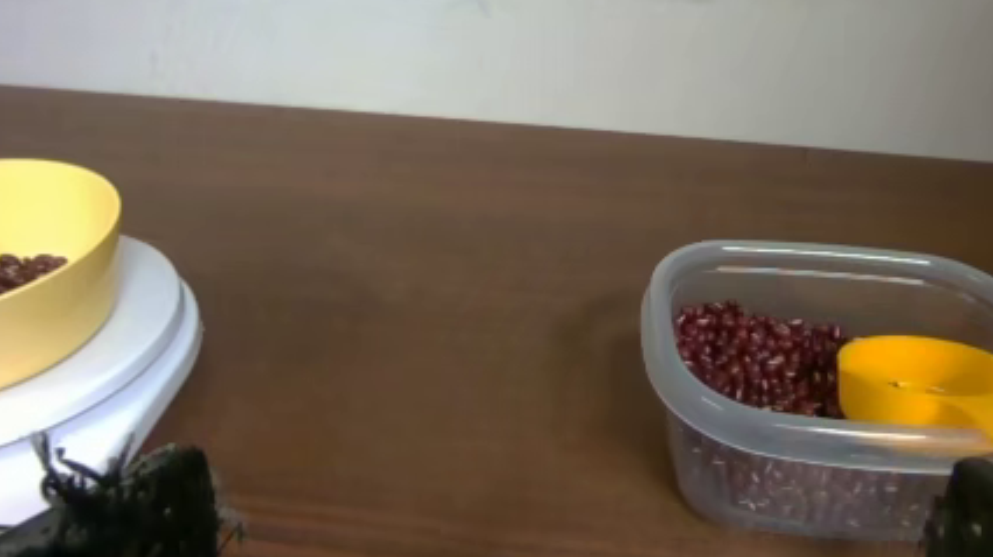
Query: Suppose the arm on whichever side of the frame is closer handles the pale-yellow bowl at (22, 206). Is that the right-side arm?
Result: No.
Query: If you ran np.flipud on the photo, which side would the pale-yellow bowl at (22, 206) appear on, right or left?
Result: Left.
